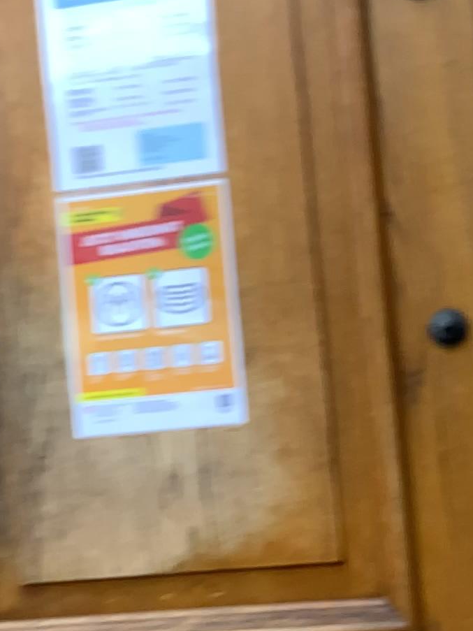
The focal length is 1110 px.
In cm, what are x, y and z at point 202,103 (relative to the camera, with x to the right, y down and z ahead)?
(-4, -26, 136)

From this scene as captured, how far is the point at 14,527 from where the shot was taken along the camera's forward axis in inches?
54.5

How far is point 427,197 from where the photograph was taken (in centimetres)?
127

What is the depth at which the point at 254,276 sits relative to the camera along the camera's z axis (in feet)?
4.37

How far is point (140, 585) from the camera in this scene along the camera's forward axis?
1346mm

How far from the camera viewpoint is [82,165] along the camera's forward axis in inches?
54.7

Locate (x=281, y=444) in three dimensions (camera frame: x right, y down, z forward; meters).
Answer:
(0.05, 0.15, 1.31)

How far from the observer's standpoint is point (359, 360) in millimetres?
1301

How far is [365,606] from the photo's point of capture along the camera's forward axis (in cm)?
127

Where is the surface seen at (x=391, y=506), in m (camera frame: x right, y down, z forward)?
(0.18, 0.22, 1.28)

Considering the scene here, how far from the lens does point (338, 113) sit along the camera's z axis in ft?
4.32

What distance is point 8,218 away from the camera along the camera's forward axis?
1.42 m
